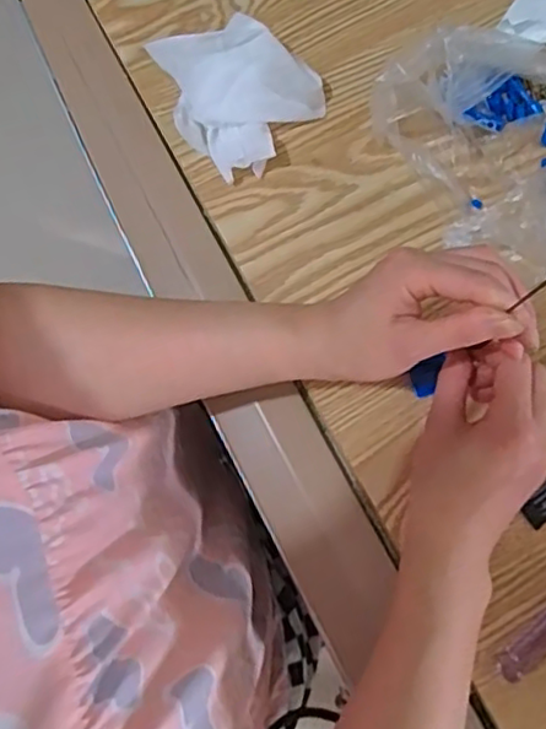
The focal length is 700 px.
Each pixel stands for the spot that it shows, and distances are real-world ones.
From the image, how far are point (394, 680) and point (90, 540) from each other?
168mm

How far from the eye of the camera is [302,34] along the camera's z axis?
1.728ft

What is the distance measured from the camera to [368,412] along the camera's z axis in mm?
482

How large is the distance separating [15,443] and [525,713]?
0.337 meters

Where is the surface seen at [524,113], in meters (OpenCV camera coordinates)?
(0.193, -0.193, 0.505)

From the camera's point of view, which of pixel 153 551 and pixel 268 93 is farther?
pixel 268 93

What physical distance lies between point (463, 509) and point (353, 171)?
0.254 meters

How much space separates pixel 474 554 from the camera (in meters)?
0.391

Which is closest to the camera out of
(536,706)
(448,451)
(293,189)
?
(448,451)

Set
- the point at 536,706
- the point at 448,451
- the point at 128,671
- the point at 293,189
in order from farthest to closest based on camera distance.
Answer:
1. the point at 293,189
2. the point at 536,706
3. the point at 448,451
4. the point at 128,671

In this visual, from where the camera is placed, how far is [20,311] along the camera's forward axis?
40.0 cm

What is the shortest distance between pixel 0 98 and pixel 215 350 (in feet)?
4.372

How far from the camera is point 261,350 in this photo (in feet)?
1.285

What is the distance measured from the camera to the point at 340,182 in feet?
1.659

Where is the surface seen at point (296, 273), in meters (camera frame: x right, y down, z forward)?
(0.017, -0.068, 0.499)

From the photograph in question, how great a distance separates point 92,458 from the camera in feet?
1.230

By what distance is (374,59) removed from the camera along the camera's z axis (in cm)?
52.3

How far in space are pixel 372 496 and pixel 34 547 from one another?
226mm

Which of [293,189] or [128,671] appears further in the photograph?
[293,189]

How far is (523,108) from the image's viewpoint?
50.4 centimetres

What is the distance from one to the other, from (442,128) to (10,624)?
0.416 metres

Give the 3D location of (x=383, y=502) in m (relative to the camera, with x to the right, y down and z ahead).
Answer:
(0.072, 0.084, 0.473)
